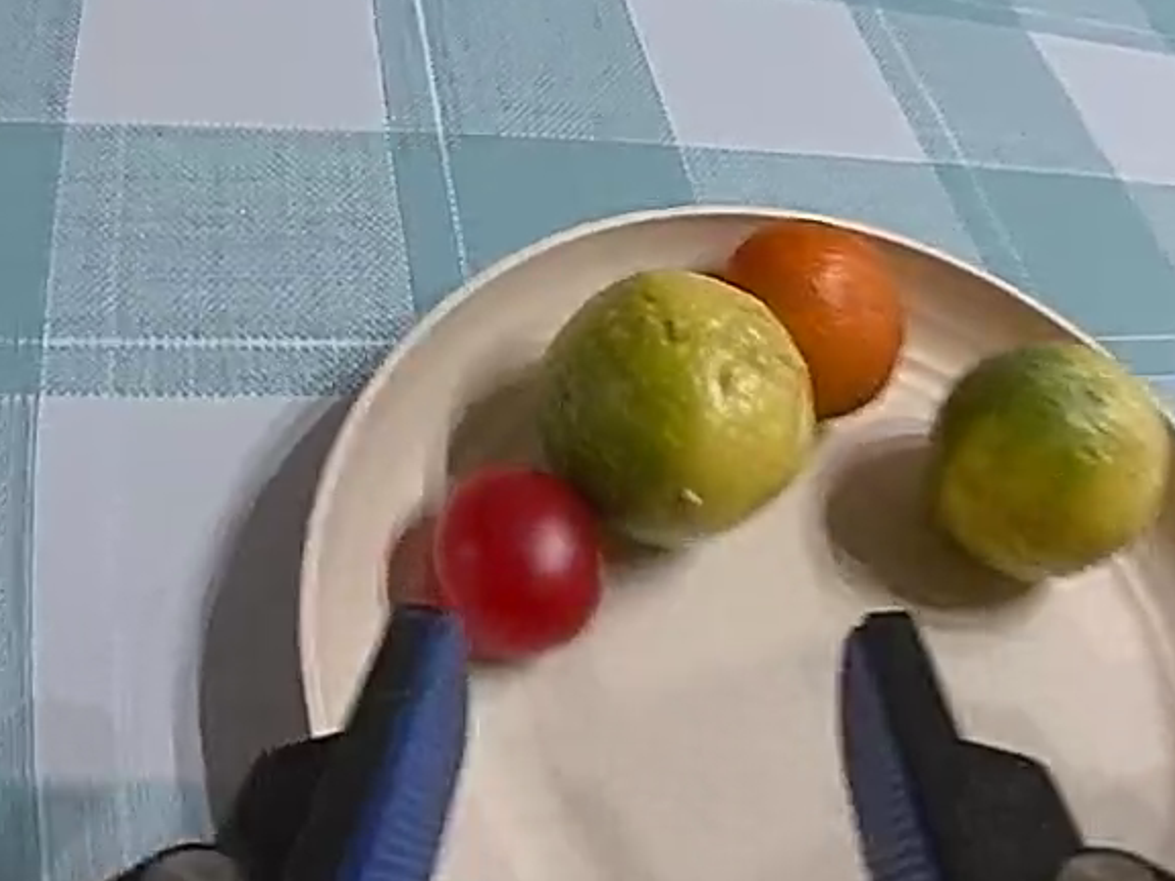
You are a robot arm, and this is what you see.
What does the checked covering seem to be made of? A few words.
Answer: Woven fabric
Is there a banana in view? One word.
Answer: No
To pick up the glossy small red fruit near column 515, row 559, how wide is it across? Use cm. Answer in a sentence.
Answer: The true width of the glossy small red fruit near column 515, row 559 is 2.7 cm.
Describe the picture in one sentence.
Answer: A gripper is held over a pale round plate of red, orange and yellow-green round fruits on a checked tablecloth.
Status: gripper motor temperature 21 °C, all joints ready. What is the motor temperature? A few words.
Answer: 21 °C
